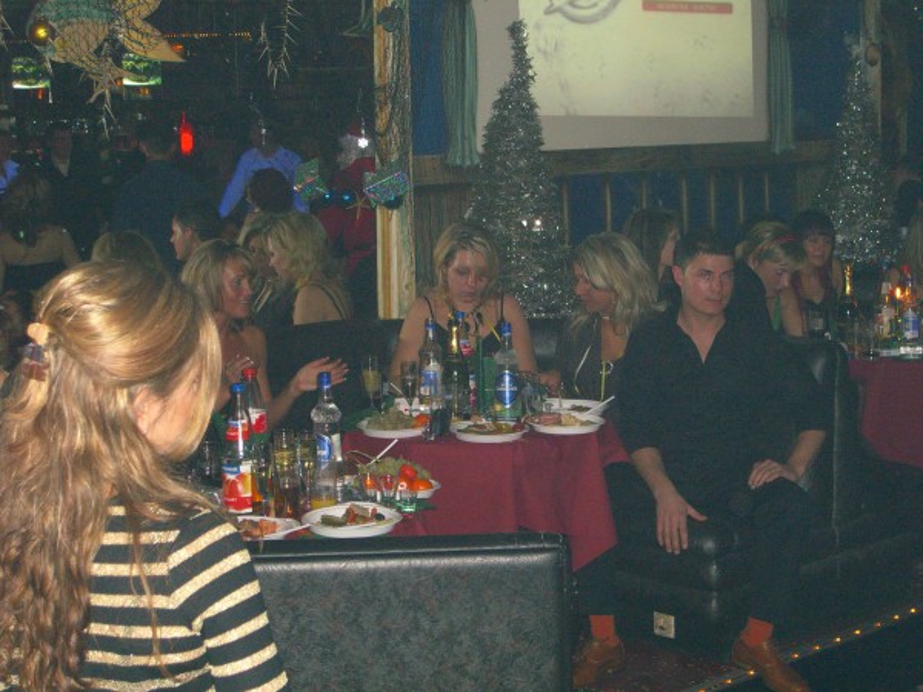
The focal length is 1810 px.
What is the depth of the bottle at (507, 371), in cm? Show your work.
Edges: (503, 321), (509, 422)
True size ≈ 29.9 cm
Size in the image = √((509 - 503)² + (422 - 321)²) = 101 px
Distance from the camera = focal length × true size / size in the image = 1810 × 29.9 / 101 = 535.8 cm
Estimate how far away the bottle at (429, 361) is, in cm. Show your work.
Edges: (431, 318), (430, 415)
True size ≈ 29.4 cm
Size in the image = √((431 - 430)² + (415 - 318)²) = 97 px
Distance from the camera = focal length × true size / size in the image = 1810 × 29.4 / 97 = 548.6 cm
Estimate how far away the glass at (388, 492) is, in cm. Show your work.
Edges: (389, 474), (387, 506)
True size ≈ 7.6 cm
Size in the image = √((389 - 387)² + (506 - 474)²) = 32 px
Distance from the camera = focal length × true size / size in the image = 1810 × 7.6 / 32 = 429.9 cm
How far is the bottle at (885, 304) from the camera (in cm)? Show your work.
Edges: (886, 264), (885, 352)
True size ≈ 32.0 cm
Size in the image = √((886 - 885)² + (352 - 264)²) = 88 px
Distance from the camera = focal length × true size / size in the image = 1810 × 32.0 / 88 = 658.2 cm
